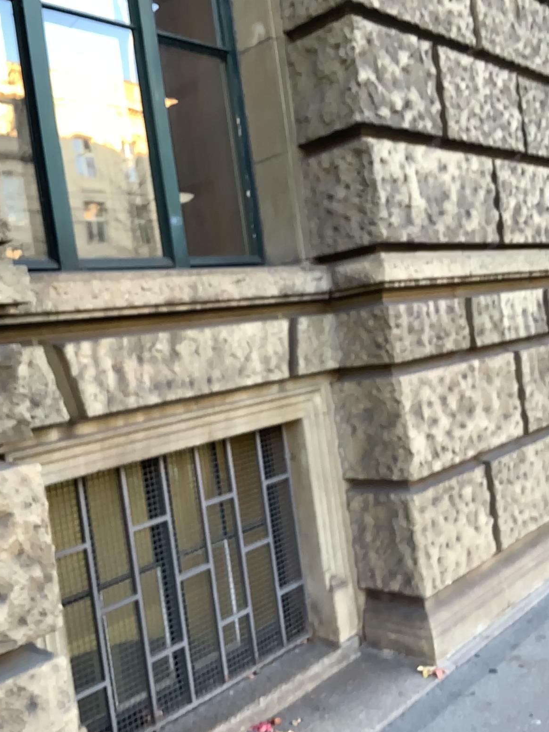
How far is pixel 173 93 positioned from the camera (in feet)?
14.7

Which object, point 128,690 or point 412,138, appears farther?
point 412,138

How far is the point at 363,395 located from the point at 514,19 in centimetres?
262

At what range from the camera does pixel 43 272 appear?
7.22 ft

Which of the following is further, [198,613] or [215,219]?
[215,219]

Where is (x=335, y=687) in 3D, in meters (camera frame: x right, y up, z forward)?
(0.25, -1.30, 3.07)

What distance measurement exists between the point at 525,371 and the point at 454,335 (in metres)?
0.67

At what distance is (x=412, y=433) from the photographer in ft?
10.8

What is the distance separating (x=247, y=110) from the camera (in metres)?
3.49

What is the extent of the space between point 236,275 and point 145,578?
1192 mm

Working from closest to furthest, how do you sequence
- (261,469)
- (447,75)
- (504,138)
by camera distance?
1. (261,469)
2. (447,75)
3. (504,138)

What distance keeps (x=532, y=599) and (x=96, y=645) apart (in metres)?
2.23

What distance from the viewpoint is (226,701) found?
2940 millimetres

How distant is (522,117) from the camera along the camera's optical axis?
14.2ft

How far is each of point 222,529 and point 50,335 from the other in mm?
1183

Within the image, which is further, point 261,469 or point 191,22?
point 191,22

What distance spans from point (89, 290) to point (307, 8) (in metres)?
1.79

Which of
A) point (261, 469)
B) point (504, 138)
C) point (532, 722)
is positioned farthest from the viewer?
point (504, 138)

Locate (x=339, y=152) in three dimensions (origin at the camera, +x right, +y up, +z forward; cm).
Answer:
(28, 92, 325)

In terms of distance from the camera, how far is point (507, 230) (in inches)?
157

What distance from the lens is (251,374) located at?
3.02 m

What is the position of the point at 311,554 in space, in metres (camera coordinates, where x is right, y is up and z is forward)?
(0.16, -0.84, 3.38)

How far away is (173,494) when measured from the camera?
290cm
